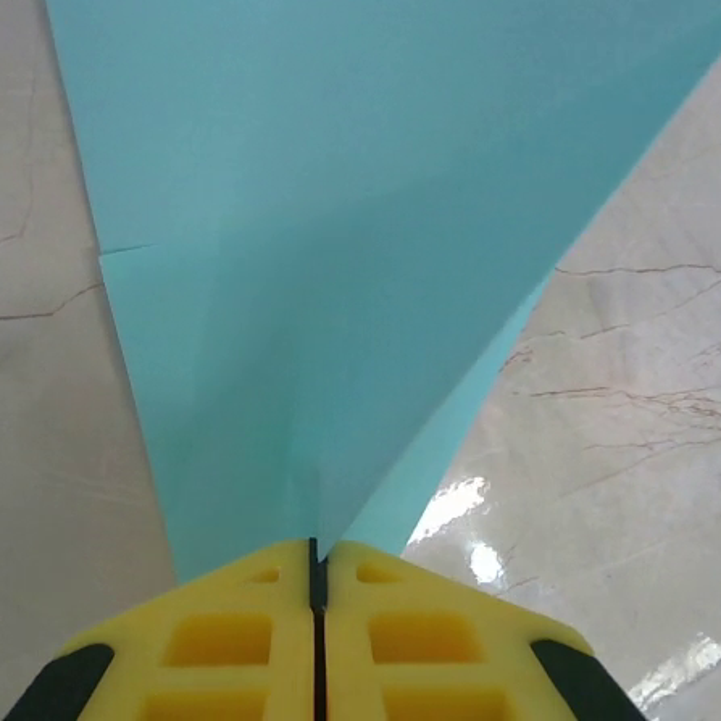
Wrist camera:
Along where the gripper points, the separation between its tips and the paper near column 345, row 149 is 0.042 m.
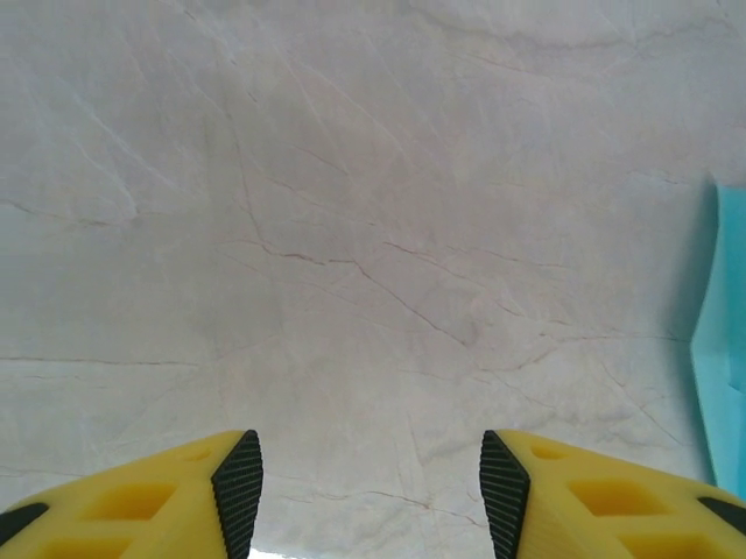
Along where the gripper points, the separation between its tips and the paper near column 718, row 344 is 0.126 m.
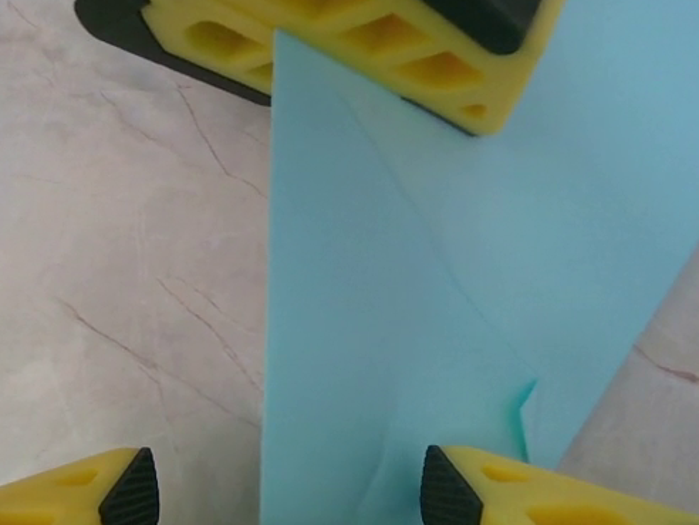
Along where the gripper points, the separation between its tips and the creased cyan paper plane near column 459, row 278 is 0.036 m.
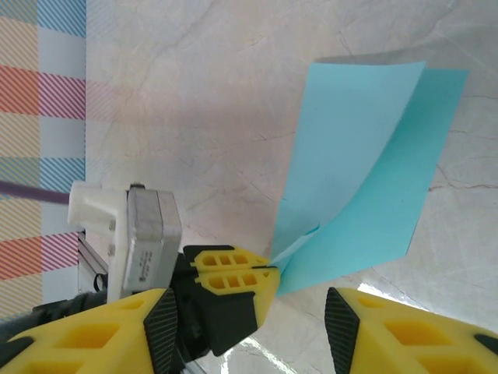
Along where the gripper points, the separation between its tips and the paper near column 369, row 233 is 0.087 m.
